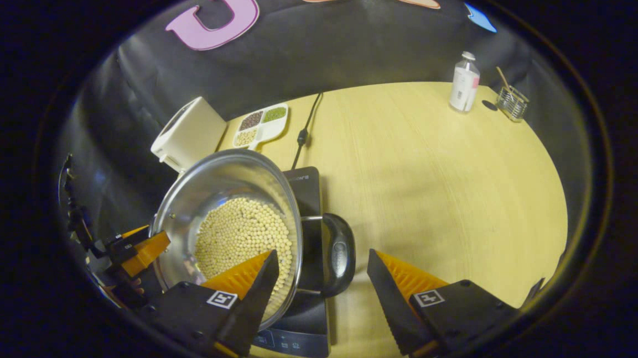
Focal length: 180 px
**Question:** farther from camera: point [236, 252] or point [322, 112]?
**Answer:** Point [322, 112]

**Question:** farther from camera: point [327, 80] or point [295, 56]?
**Answer:** Point [327, 80]

**Question:** farther from camera: point [323, 108] or point [337, 163]?
**Answer:** Point [323, 108]

